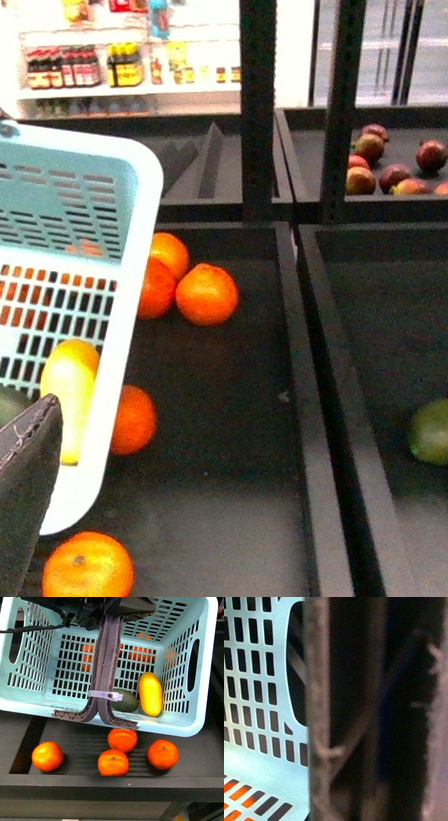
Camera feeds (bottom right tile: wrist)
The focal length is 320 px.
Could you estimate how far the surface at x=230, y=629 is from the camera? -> 26.9 centimeters
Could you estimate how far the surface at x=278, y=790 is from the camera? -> 28.9 centimeters
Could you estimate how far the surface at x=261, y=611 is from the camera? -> 25.0 centimeters
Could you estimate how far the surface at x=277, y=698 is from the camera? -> 27.8 centimeters
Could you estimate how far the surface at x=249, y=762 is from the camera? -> 31.4 centimeters
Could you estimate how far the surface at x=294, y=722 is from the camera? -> 27.0 centimeters
